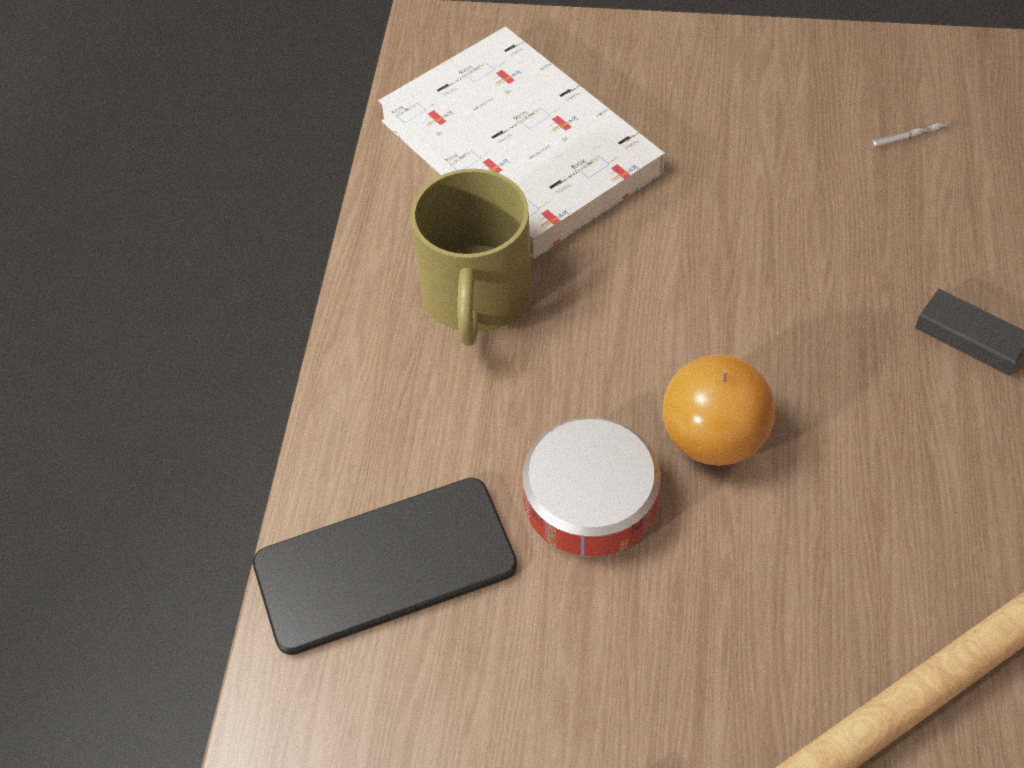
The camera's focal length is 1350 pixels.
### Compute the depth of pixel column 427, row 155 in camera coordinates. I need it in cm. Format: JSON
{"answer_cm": 102.6}

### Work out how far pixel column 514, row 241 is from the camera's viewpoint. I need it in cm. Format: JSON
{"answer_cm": 87.8}

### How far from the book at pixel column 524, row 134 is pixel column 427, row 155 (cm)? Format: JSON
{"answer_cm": 7.6}

